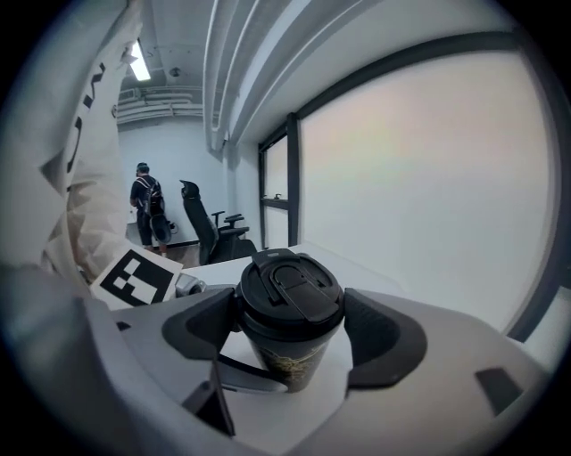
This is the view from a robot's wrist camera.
A straight line from pixel x=202, y=148 to the black lid at x=290, y=290 would be 337.7 centimetres long.
From pixel x=351, y=231 to the chair at x=210, y=232 it is 138.7 centimetres.
Judging by eye, the black lid at x=290, y=290 is 9.5 centimetres from the camera.
